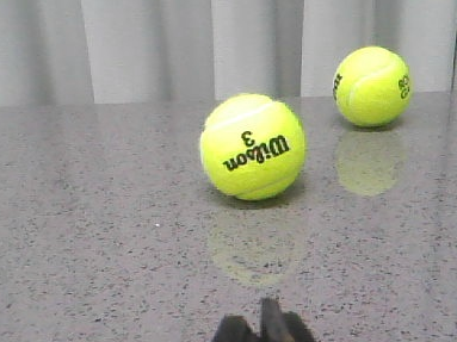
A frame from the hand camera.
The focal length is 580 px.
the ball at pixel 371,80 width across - 67 mm
